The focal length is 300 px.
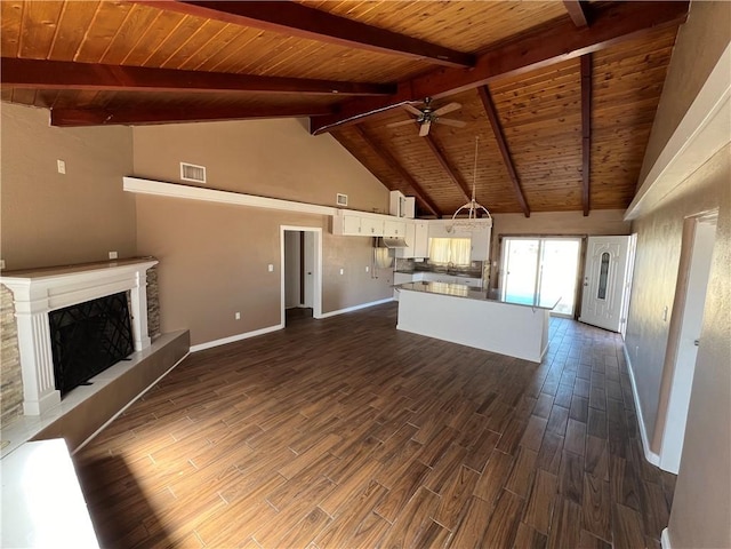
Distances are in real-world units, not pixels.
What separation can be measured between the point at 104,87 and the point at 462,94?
451cm

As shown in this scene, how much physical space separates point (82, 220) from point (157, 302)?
1431 millimetres

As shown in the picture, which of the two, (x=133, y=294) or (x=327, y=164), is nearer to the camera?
(x=133, y=294)

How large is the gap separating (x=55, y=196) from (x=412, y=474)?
400 centimetres

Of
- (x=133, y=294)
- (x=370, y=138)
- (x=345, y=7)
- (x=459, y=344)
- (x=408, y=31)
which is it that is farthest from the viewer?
(x=370, y=138)

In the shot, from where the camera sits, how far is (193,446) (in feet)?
8.45

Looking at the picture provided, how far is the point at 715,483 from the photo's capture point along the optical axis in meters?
1.30

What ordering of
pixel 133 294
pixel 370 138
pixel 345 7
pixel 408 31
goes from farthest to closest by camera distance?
pixel 370 138
pixel 133 294
pixel 408 31
pixel 345 7

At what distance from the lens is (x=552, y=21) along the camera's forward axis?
3.02m

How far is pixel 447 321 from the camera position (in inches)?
214

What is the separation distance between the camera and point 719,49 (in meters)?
1.31

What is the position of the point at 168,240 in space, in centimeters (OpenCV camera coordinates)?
(-282, -48, 427)

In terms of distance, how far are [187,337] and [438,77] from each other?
521 cm

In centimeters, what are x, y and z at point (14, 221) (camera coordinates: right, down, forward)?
(-285, -43, 241)

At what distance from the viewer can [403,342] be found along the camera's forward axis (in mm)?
5348

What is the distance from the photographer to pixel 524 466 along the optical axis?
2426mm

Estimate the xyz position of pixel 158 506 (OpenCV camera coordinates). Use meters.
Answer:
(-1.39, 1.55, 1.99)

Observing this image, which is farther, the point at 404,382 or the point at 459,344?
the point at 459,344

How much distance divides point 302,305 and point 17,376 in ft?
18.7

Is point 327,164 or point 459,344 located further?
point 327,164

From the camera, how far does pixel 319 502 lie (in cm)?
206

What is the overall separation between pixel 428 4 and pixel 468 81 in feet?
5.05

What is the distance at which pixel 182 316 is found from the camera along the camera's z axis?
449cm
